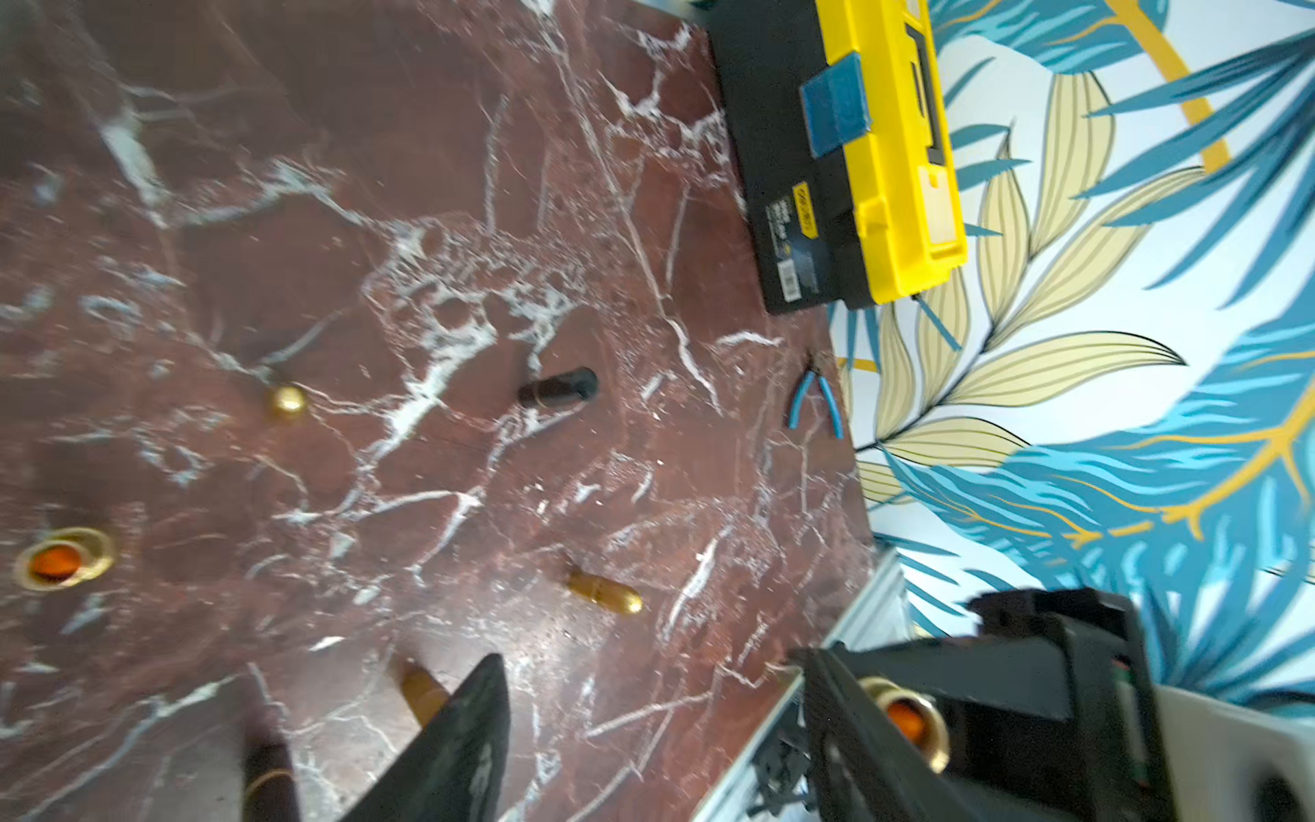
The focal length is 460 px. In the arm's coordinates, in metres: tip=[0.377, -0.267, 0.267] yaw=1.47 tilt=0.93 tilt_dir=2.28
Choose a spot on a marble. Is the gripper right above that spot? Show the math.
Marble: at (404, 207)
Spot straight below the gripper: (376, 549)
Error right in the image ≈ 0.000 m
Error up in the image ≈ 0.204 m
Image right, in the arm's axes = (cos(yaw), sin(yaw)) = (cos(1.47), sin(1.47)) = (0.101, 0.995)
Image up, in the arm's axes = (-sin(yaw), cos(yaw)) = (-0.995, 0.101)
Move = error right × image right + error up × image up = 0.000 × (0.101, 0.995) + 0.204 × (-0.995, 0.101) = (-0.203, 0.021) m
Goal = tip + move = (0.377, -0.267) + (-0.203, 0.021) = (0.174, -0.246) m
Distance to move = √((-0.203)² + 0.021²) = 0.204 m
Lined up (within 0.02 m)? 0.204 ≥ 0.02, so no
